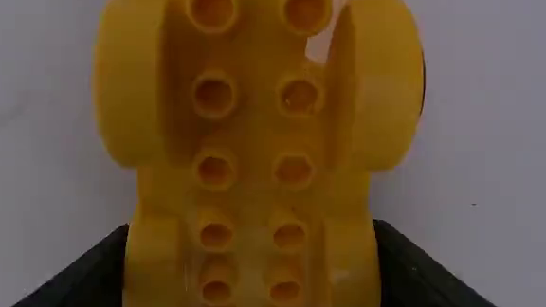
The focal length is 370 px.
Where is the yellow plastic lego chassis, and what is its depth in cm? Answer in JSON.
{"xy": [252, 57], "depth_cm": 6.7}
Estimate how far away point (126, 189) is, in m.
0.107
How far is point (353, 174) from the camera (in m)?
0.073
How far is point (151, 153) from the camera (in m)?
0.067
